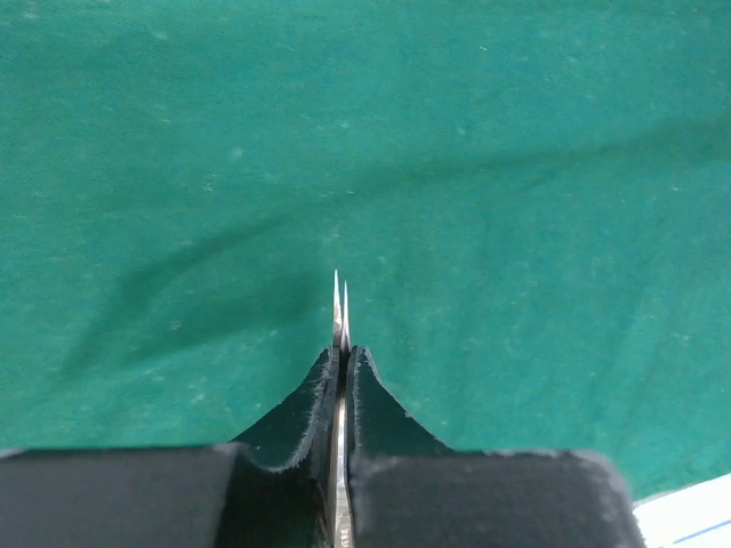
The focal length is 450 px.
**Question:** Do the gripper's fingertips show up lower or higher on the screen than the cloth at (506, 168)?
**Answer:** The gripper's fingertips are lower in the 2D image.

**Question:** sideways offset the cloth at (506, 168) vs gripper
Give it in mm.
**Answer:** Taken left-right from the claw, the cloth at (506, 168) is located 59 mm right.

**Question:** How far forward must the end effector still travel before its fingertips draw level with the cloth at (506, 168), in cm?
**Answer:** For the fingertips to be even with the cloth at (506, 168), the arm must advance 6.1 cm.

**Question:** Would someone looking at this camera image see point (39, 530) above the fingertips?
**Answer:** No.

